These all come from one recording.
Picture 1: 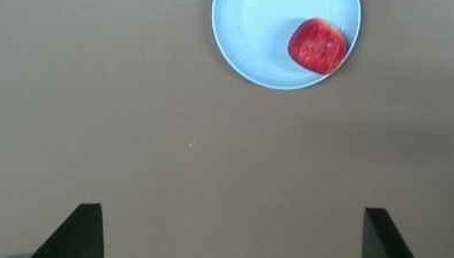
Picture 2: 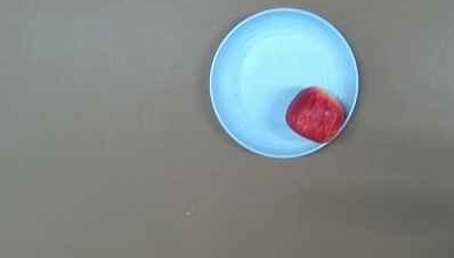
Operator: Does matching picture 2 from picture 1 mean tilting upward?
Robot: yes
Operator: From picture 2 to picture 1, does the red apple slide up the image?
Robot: yes
